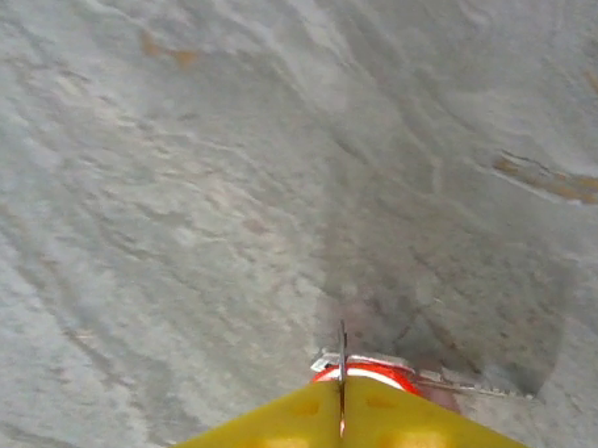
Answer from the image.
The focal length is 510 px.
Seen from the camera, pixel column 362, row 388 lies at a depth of 9cm.
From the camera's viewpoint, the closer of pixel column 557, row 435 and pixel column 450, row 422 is pixel column 450, row 422.
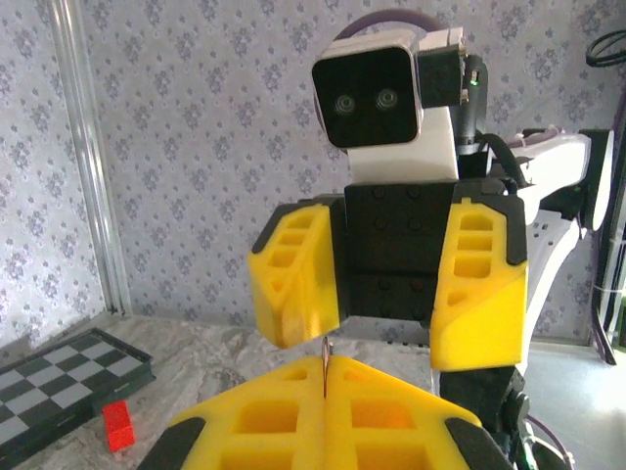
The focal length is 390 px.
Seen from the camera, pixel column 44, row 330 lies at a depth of 76cm.
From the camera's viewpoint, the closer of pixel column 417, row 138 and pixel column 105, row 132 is pixel column 417, row 138.
